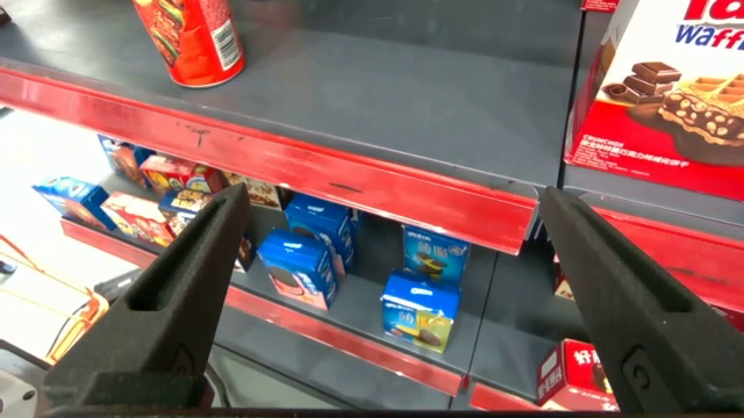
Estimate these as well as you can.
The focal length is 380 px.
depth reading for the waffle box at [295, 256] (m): 0.558
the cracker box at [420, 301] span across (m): 0.098
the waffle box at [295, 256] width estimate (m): 0.130
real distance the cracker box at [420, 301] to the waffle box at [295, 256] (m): 0.192
